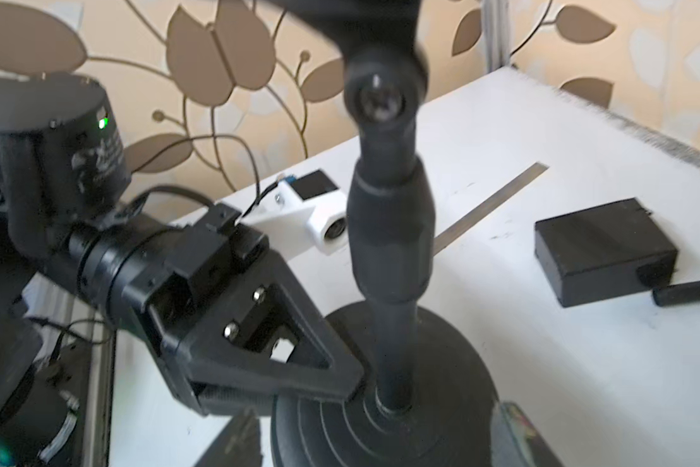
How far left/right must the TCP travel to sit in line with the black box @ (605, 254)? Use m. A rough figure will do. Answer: right by 0.21 m
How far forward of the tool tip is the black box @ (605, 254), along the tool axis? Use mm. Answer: approx. 259 mm
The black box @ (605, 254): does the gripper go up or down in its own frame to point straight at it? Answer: down
